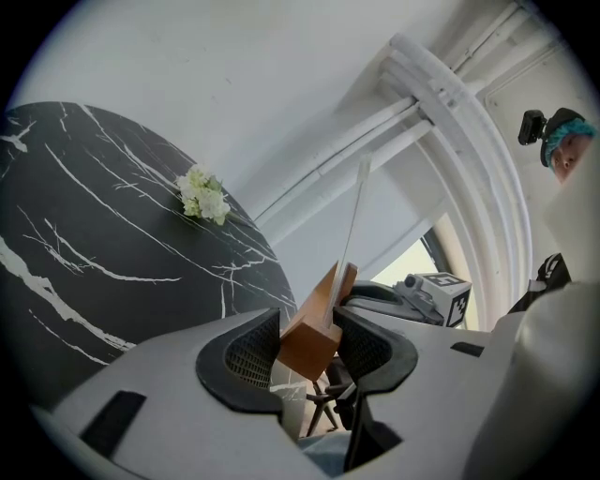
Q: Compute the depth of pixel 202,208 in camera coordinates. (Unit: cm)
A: 26 cm
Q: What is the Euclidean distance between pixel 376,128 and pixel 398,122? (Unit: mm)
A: 198 mm
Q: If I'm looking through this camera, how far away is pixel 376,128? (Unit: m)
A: 0.64 m
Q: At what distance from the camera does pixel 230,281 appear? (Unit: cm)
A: 25 cm
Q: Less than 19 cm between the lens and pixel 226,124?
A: no
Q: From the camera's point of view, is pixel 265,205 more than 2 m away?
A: no
